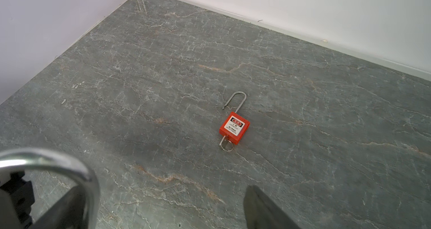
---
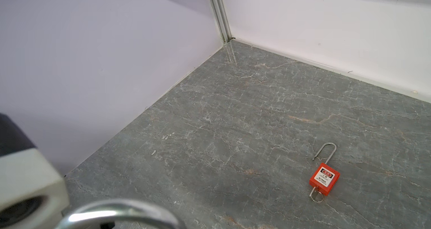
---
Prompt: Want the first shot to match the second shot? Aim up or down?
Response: Up.

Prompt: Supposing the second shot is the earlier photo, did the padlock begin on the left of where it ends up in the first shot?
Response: No.

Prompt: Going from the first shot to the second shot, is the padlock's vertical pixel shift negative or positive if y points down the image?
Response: Positive.

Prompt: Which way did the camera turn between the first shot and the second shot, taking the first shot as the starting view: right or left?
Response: Left.

